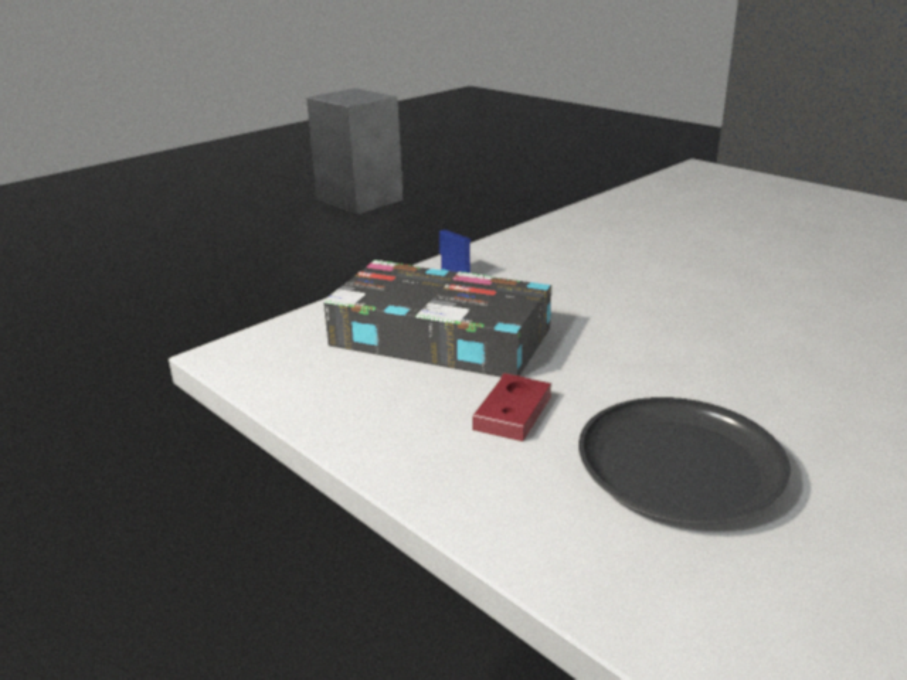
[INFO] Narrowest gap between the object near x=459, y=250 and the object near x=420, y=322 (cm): 7.5 centimeters
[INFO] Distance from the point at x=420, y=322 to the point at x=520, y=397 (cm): 12.7 centimeters
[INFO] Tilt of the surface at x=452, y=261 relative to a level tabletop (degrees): 90 degrees
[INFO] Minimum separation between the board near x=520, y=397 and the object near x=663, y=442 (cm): 4.5 centimeters
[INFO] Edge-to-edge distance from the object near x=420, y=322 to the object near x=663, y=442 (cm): 10.0 centimeters
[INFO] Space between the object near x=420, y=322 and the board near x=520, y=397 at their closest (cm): 1.5 centimeters
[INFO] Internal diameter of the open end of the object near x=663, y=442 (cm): 14.5 centimeters
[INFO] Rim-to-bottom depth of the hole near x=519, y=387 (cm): 0.7 centimeters
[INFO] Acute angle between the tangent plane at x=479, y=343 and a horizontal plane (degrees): 90 degrees
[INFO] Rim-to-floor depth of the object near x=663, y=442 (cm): 1.3 centimeters
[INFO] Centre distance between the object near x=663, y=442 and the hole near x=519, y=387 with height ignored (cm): 15.1 centimeters
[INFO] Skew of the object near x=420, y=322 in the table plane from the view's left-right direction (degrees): 22 degrees
